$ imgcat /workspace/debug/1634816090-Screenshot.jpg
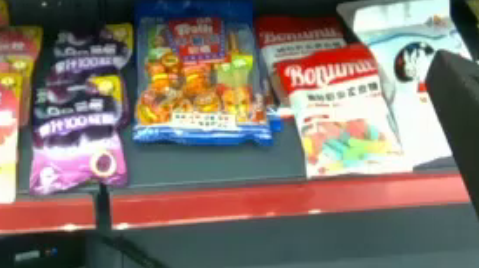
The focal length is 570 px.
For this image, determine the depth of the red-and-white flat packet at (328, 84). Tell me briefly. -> 27.3 in or so.
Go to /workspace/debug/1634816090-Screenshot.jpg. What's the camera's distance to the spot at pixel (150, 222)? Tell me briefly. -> 24.7 in.
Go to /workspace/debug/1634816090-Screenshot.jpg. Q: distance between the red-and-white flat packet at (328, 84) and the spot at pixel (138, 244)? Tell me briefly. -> That's roughly 18.8 in.
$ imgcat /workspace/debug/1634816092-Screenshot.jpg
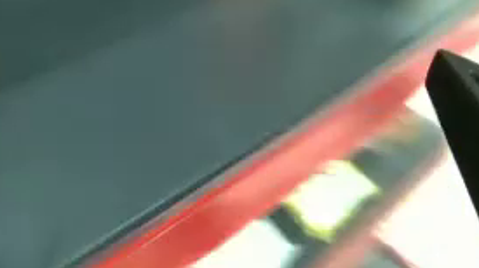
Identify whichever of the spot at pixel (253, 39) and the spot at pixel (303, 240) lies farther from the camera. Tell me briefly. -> The spot at pixel (303, 240) is the more distant one.
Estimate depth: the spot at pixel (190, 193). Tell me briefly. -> About 13.1 in.
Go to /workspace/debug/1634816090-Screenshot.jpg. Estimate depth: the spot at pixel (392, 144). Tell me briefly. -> About 27.0 in.
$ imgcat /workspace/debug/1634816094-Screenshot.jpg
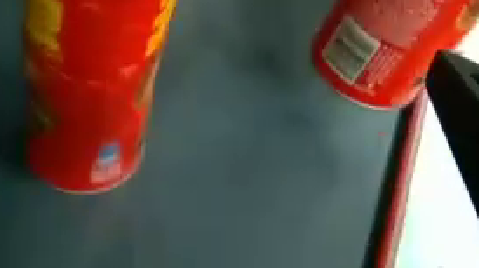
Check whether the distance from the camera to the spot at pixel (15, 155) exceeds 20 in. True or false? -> False.
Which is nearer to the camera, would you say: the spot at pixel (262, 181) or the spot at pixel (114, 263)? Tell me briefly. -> It looks like the spot at pixel (114, 263) is nearer.
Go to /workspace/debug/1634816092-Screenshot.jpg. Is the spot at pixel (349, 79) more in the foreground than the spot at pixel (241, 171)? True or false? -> False.
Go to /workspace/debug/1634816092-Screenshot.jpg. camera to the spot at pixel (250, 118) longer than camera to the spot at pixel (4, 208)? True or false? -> True.
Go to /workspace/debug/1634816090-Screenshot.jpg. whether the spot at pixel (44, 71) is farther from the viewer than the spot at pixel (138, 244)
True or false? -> False.
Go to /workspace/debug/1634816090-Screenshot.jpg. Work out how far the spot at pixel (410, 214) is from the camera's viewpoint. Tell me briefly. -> Estimated at 43.4 in.
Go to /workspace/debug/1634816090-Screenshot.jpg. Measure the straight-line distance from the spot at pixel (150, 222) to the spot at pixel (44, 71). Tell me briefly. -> roughly 9.7 in
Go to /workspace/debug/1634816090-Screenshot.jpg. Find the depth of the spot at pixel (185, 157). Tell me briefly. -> Maybe 25.4 in.
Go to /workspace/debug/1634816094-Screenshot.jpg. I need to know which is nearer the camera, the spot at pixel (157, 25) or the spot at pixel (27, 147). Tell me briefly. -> Should be the spot at pixel (157, 25).
